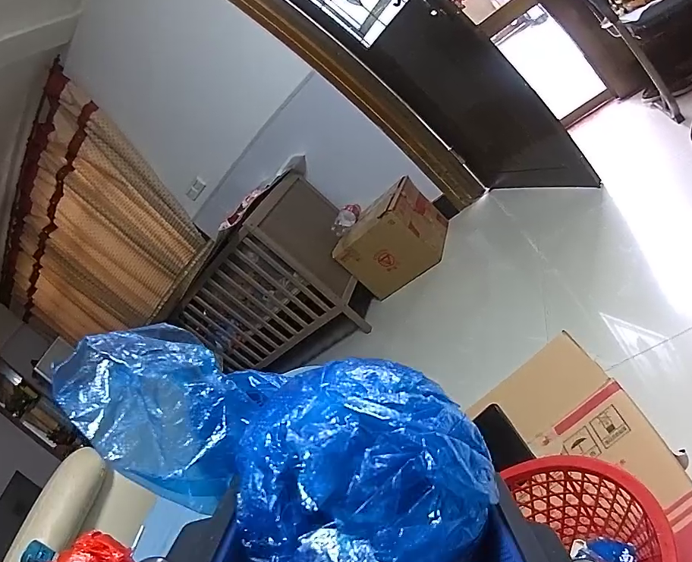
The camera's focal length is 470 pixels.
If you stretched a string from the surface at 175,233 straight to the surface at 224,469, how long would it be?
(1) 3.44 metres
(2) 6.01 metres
(1) 3.44 metres

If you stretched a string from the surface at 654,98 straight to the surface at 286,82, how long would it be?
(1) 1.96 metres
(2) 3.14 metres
(1) 1.96 metres

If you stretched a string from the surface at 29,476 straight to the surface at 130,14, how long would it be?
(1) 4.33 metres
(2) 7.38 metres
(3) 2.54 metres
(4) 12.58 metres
(1) 4.33 metres

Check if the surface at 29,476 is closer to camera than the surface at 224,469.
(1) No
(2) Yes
(1) No

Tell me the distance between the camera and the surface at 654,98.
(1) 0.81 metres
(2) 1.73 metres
(2) 1.73 metres

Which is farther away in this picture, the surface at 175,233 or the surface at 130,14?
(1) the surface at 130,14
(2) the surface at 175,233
(2) the surface at 175,233

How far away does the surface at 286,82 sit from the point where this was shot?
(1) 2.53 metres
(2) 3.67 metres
(1) 2.53 metres

